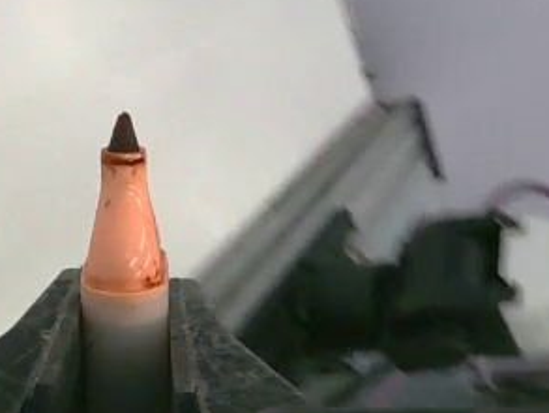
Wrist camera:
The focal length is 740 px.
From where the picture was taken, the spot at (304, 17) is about 58.5 cm away.
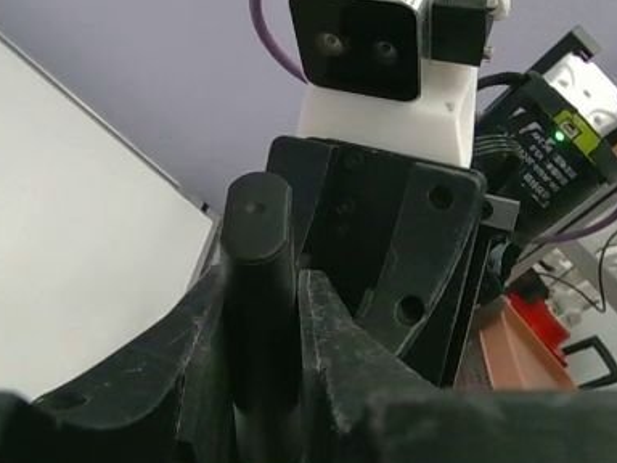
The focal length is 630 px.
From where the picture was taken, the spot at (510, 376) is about 79.5 cm away.
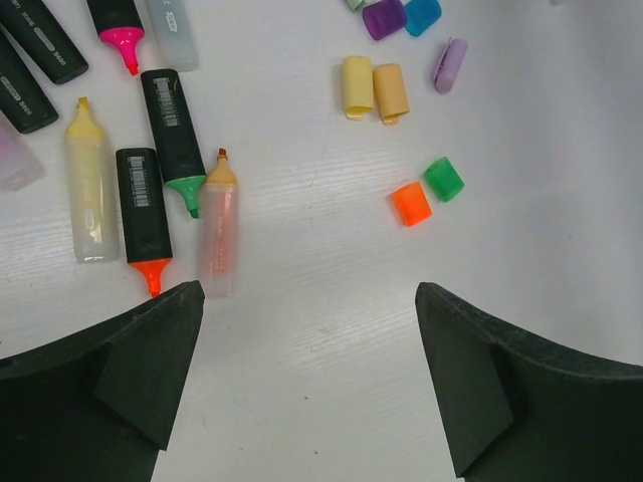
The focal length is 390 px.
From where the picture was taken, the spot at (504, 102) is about 36.8 cm away.
